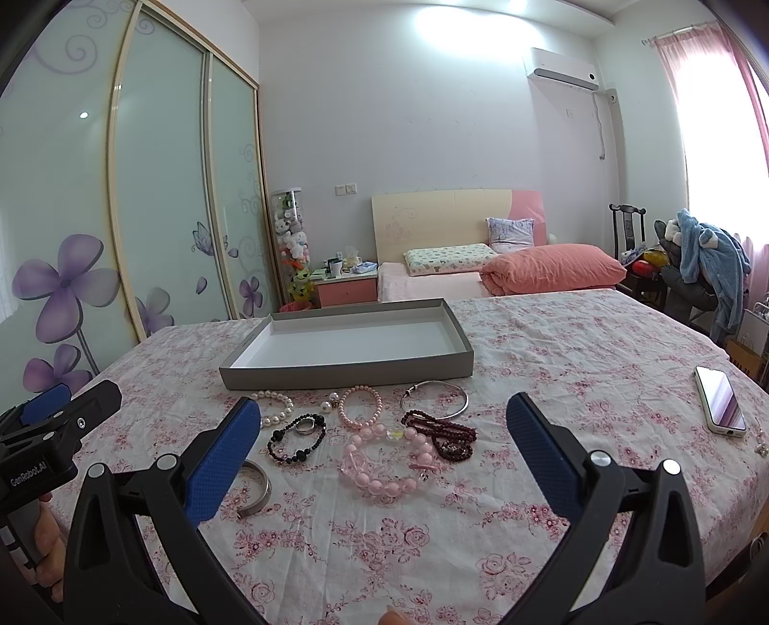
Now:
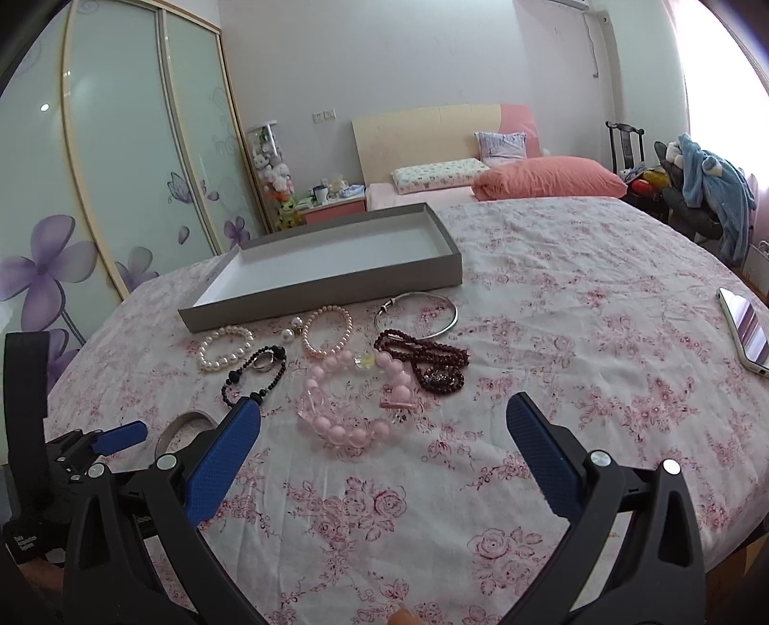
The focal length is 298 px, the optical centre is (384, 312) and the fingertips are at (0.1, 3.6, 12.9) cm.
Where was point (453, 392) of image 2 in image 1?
[464, 460]
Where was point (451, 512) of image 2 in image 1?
[462, 543]
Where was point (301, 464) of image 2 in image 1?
[343, 508]
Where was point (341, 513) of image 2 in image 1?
[378, 543]
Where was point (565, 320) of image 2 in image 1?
[555, 407]
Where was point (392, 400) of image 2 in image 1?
[418, 463]
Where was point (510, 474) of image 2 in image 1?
[506, 517]
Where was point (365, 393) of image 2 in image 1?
[395, 458]
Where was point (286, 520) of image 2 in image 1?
[331, 549]
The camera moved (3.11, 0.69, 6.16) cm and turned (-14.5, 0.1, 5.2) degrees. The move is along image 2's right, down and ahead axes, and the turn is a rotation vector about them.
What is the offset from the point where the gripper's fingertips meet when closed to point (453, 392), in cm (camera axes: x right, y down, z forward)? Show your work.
Match in image 1: (464, 460)
Lens distortion: too large to triangulate
Depth by eye ≈ 18.7 cm
Right of the camera ≈ 4.6 cm
Down from the camera ≈ 5.3 cm
Offset = (right, down, depth) − fingertips = (4.6, 5.3, 18.7) − (0.1, 3.6, 12.9) = (4.5, 1.7, 5.8) cm
Between the fingers? no
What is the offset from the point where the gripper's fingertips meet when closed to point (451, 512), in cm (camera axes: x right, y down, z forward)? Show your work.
Match in image 1: (462, 543)
Lens distortion: too large to triangulate
Depth by eye ≈ 12.2 cm
Right of the camera ≈ 3.4 cm
Down from the camera ≈ 10.1 cm
Offset = (right, down, depth) − fingertips = (3.4, 10.1, 12.2) − (0.1, 3.6, 12.9) = (3.3, 6.5, -0.7) cm
Between the fingers? no
